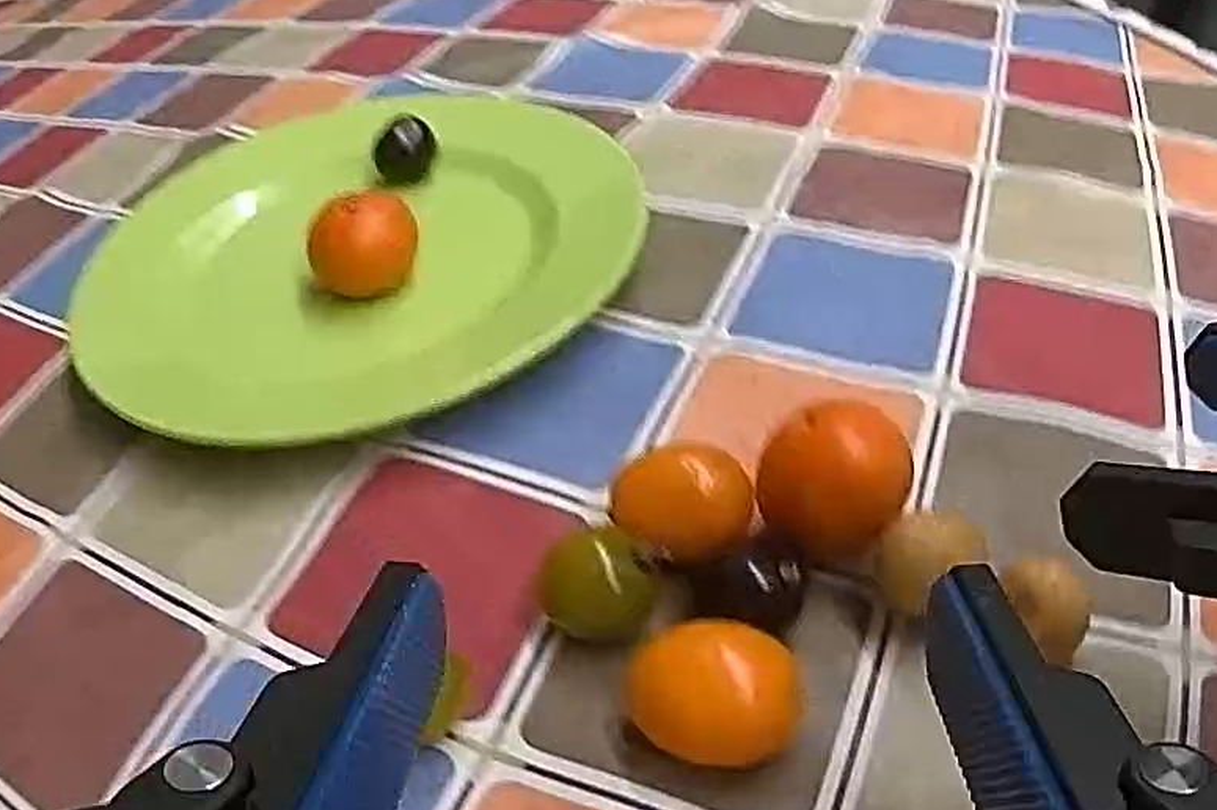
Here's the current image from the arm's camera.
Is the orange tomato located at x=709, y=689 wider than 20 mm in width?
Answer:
yes
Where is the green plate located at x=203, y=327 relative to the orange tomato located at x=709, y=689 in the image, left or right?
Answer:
left
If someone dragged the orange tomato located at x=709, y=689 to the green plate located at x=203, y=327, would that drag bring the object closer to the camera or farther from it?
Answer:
farther
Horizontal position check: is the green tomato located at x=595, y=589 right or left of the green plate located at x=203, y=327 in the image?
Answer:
right
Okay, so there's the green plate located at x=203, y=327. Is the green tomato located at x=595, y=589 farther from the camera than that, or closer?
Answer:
closer
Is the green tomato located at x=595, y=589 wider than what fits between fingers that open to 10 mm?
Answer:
yes
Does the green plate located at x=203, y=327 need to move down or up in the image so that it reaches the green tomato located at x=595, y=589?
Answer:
down
